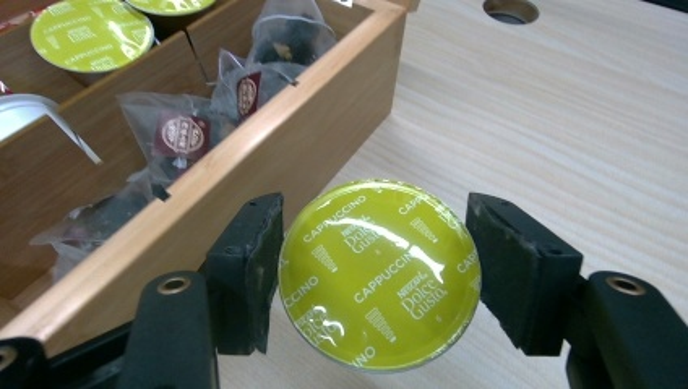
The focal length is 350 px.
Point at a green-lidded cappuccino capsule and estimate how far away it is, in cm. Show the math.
Position in the image: (380, 265)
Edge pixels: (279, 275), (479, 275)
Span in the image = 479 - 279 = 200 px
Actual span ≈ 4.5 cm
Distance = focal length * actual span / span in the image = 350 * 4.5 / 200 = 7.9 cm
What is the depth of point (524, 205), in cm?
20.6
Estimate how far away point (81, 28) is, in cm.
17.5
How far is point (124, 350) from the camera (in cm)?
6.4
